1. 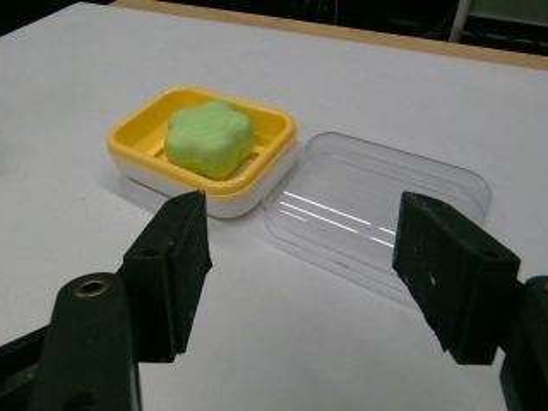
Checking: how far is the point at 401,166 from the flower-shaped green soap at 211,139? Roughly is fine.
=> 142 mm
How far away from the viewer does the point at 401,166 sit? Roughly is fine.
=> 281 mm
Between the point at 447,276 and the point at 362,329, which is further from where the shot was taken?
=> the point at 362,329
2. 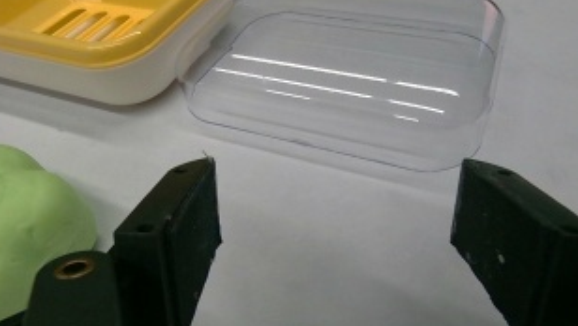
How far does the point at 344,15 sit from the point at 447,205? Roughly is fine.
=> 132 mm
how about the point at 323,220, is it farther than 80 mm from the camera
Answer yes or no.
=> yes
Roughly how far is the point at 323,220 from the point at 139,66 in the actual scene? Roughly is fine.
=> 102 mm
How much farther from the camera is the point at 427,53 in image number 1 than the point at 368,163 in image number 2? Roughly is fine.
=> 248 mm
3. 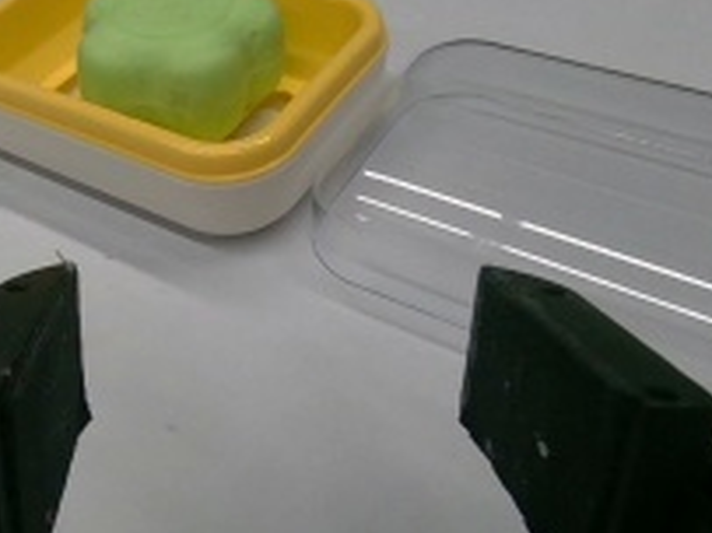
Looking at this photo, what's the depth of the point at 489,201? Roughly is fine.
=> 237 mm
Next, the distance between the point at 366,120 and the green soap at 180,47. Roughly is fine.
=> 64 mm
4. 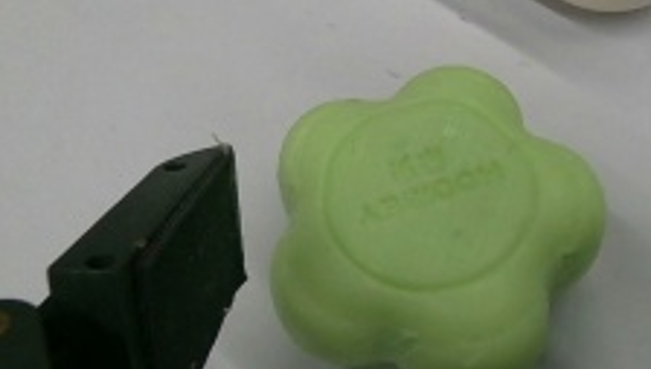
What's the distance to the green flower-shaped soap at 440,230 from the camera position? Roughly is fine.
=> 108 mm
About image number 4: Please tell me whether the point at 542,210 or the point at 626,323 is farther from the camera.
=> the point at 626,323
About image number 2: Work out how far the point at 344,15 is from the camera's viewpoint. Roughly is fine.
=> 226 mm
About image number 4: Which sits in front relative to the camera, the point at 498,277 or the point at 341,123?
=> the point at 498,277
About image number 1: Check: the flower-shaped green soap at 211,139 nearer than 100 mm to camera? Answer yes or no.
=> no
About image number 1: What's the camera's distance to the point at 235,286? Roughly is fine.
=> 223 mm
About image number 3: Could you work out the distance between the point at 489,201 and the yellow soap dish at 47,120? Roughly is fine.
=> 133 mm
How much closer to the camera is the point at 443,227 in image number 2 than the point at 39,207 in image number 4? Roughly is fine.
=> 34 mm
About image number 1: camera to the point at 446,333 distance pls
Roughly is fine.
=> 79 mm
